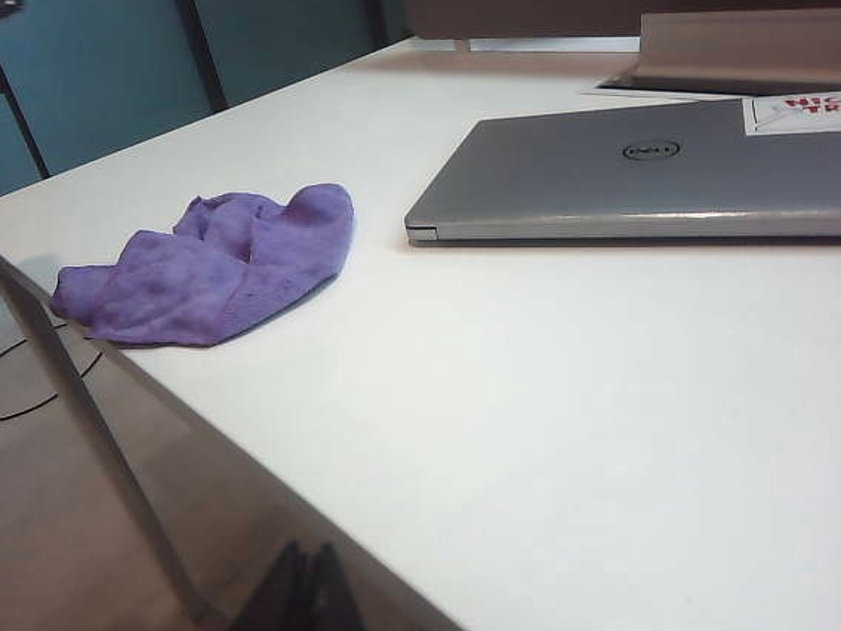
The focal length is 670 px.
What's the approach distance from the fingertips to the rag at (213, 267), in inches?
14.2 inches
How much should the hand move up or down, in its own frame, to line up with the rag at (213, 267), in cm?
down 14.5 centimetres
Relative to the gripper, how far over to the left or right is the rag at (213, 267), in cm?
left 11.4 centimetres
